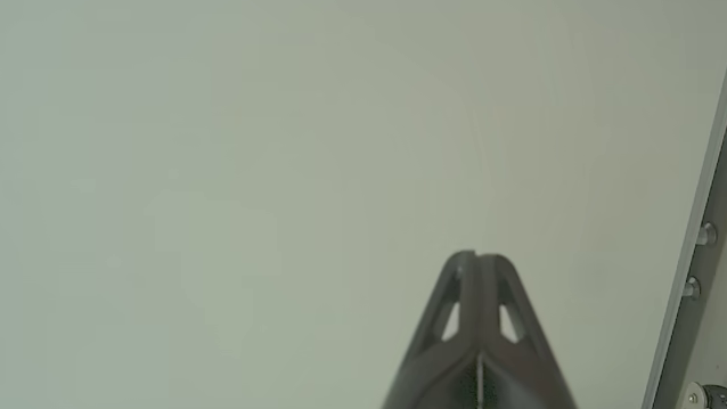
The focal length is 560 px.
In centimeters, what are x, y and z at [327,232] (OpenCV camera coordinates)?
(-4.4, 3.7, 74.0)

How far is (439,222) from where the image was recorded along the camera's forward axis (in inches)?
28.62

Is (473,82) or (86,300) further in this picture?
(86,300)

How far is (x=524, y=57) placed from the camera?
627mm

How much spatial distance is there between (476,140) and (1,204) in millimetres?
576

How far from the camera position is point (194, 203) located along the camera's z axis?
72.5 centimetres

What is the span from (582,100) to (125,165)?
54.7 centimetres

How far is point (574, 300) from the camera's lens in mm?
771

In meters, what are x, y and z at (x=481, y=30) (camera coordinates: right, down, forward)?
(0.132, -0.196, 0.619)

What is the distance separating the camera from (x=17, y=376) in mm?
858

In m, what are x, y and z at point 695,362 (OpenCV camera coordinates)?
(0.530, 0.255, 0.813)

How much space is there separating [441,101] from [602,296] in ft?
1.232

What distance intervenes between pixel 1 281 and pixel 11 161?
17.6 centimetres

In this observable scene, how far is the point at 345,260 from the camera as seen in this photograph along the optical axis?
755mm

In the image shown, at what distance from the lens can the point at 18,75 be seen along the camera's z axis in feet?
2.199

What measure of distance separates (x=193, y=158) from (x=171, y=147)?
0.087 ft

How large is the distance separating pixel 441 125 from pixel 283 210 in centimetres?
22.5

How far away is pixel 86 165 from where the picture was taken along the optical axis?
0.711 m

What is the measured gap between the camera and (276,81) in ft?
2.171

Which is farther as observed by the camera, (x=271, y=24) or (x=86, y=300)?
(x=86, y=300)
